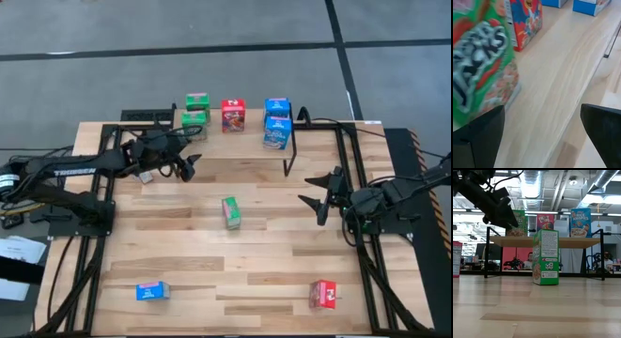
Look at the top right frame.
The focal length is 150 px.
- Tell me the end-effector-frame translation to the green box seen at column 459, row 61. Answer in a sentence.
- Seen from the gripper's frame, the fingertips reach the green box seen at column 459, row 61 by moving 5.4 cm left, 3.7 cm up and 0.2 cm back.
